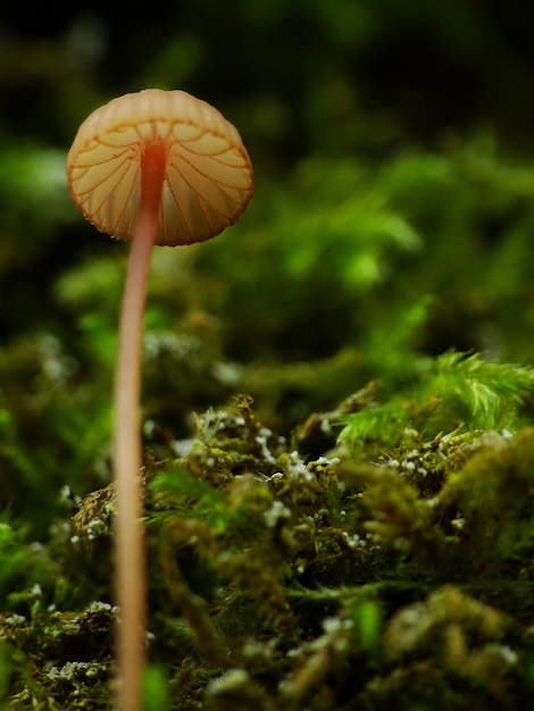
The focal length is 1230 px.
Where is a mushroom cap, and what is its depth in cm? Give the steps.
Pixel: (188, 166)
Edge pixels: (69, 152), (253, 182)
Apparent span = √((253 − 69)² + (182 − 152)²) = 186 px
True span ≈ 1.1 cm
Distance from the camera = focal length × true span / apparent span = 1230 × 1.1 / 186 = 7.3 cm
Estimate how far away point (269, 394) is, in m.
0.087
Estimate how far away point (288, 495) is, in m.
0.066
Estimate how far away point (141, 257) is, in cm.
6.9
